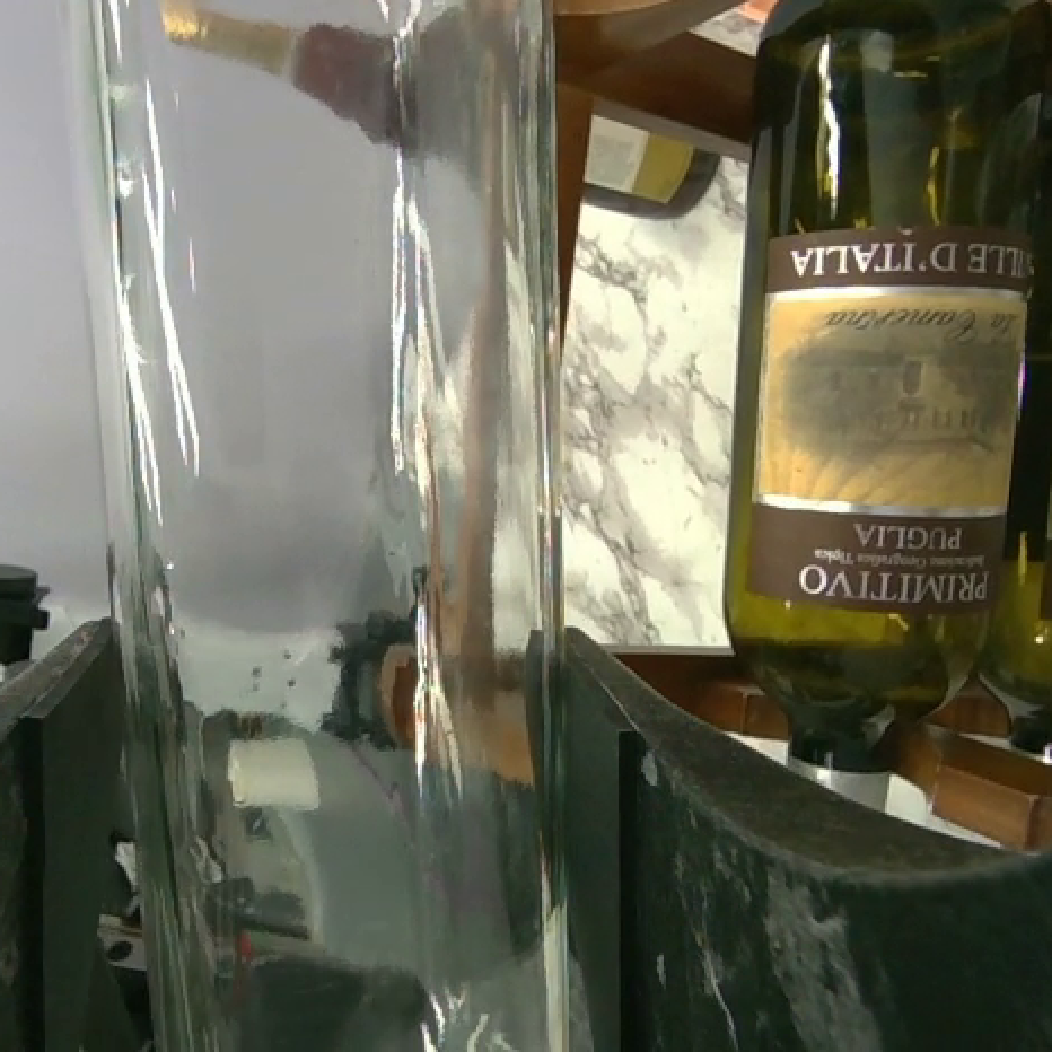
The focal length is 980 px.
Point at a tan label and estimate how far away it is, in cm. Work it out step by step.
Position in the image: (892, 362)
Edges: (873, 610), (901, 234)
Size in pixels = √((901 - 873)² + (610 - 234)²) = 377 px
Actual size ≈ 9.7 cm
Depth = focal length · actual size / size in pixels = 980 · 9.7 / 377 = 25.2 cm
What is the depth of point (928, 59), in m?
0.248
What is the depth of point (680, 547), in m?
0.579
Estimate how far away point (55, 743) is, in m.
0.098
